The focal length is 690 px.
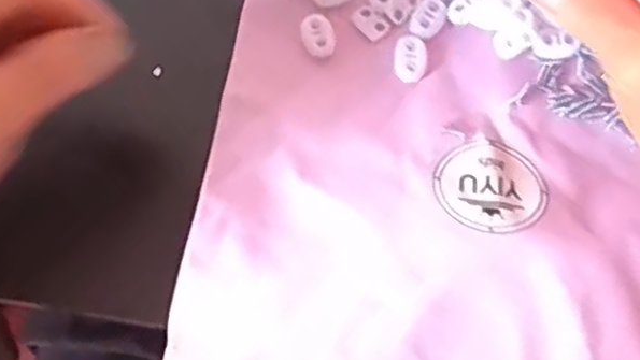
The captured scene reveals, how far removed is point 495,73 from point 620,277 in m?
0.107

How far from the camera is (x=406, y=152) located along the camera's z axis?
310mm

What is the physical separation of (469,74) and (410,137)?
0.043 m

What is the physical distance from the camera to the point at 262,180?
0.995 ft

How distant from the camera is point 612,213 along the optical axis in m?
0.293

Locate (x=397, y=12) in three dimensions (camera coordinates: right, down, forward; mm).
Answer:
(37, -79, 332)

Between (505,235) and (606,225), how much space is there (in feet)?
0.146

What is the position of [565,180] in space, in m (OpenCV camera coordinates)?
(0.106, 0.000, 0.301)

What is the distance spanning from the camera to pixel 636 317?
0.911 ft

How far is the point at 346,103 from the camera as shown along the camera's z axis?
0.321 metres

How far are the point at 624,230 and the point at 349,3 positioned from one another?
0.162 m

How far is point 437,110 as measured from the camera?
0.318 meters

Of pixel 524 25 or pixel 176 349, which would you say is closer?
pixel 176 349

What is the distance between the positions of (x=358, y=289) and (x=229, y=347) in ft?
0.191

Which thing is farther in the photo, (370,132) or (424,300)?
(370,132)

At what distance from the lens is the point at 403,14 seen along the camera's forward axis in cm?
33.2

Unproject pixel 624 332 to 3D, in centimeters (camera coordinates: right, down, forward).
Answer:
(12.1, 6.1, 27.5)

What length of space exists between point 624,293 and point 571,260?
0.080ft

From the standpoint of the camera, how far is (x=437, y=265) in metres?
0.279

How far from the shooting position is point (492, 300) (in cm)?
27.5

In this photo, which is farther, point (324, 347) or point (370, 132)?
point (370, 132)
